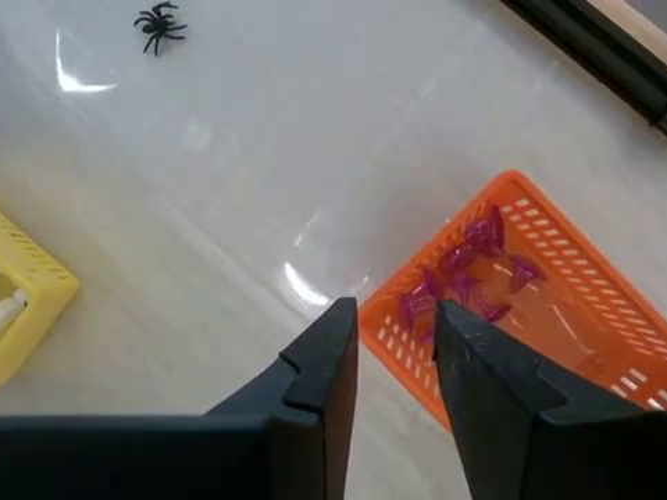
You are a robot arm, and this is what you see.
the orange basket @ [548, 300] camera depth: 26.0 centimeters
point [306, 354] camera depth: 7.6 centimeters
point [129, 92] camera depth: 29.5 centimeters
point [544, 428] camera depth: 5.7 centimeters
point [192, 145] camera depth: 29.1 centimeters
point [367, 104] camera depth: 27.2 centimeters
